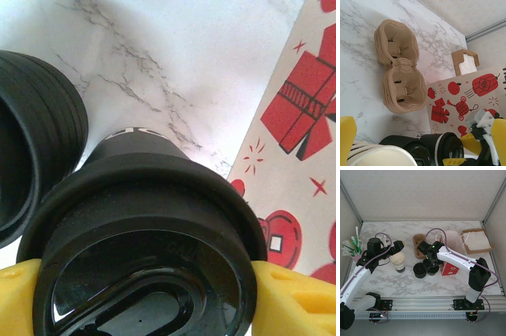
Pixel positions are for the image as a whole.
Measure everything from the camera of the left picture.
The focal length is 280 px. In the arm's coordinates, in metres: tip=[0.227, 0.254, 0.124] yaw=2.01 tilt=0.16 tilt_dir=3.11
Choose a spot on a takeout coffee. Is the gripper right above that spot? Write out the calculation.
Takeout coffee: pixel (138, 210)
Spot straight below the gripper: (145, 276)
Offset right in the image ~ -0.003 m
Offset up in the image ~ 0.030 m
Image right, in the arm's axes = (cos(yaw), sin(yaw)) = (cos(2.01), sin(2.01)) = (-0.425, 0.905)
Image up, in the arm's axes = (-sin(yaw), cos(yaw)) = (-0.905, -0.425)
Move = offset right * image right + offset up * image up = -0.003 * (-0.425, 0.905) + 0.030 * (-0.905, -0.425) = (-0.026, -0.015) m
Goal = tip + move = (0.227, 0.254) + (-0.026, -0.015) = (0.201, 0.239) m
Length of the move = sqrt((-0.026)**2 + (-0.015)**2) = 0.030 m
Lined up (within 0.02 m)? 0.030 >= 0.02, so no
